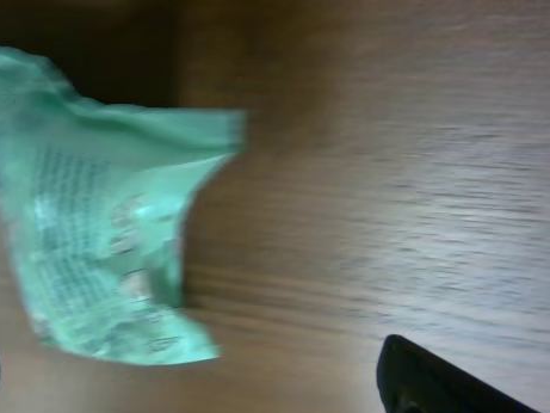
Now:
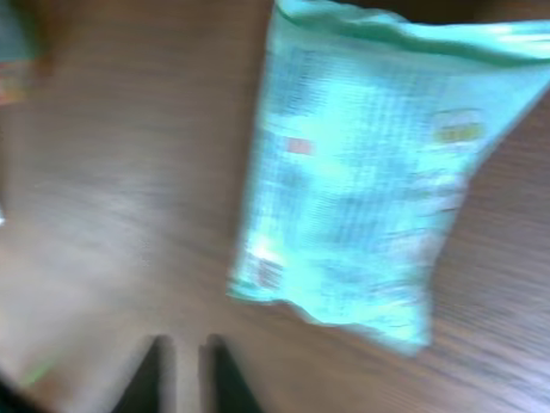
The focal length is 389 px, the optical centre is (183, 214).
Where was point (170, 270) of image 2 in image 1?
[7, 292]
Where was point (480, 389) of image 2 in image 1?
[354, 332]
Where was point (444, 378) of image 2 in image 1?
[322, 331]
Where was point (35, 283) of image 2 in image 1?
out of view
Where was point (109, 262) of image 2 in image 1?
out of view
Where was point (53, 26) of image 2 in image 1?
out of view
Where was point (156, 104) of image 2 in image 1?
out of view
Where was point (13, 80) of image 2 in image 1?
out of view
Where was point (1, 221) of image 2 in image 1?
out of view
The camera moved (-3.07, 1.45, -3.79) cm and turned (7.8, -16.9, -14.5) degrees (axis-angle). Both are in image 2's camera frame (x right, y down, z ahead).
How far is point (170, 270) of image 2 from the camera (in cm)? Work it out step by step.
In image 1: (7, 292)
Lens distortion: small
With the camera's turn undone = (7, 292) rotated by (-7.8, 16.9, 14.5) degrees = (109, 309)
Disparity in x = 109 - 170 = -61 px
Pixels from centre = 109 - 183 = -74 px
Depth = (focal length * move right - pixels from centre * move ahead) / disparity = (389 * (-3.07) - (-74) * (-3.79)) / (-61) = (-1194.23 - 280.46) / (-61) = -1474.69 / (-61) = 24.2 cm
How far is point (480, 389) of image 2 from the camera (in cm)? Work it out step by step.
In image 1: (354, 332)
Lens distortion: small
With the camera's turn undone = (354, 332) rotated by (-7.8, 16.9, 14.5) degrees = (478, 491)
Disparity in y = 491 - 389 = 102 px
Pixels from centre = 491 - 214 = 277 px
Depth = (focal length * move down - pixels from centre * move ahead) / disparity = (389 * 1.45 - 277 * (-3.79)) / 102 = (564.05 - (-1049.83)) / 102 = 1613.88 / 102 = 15.8 cm
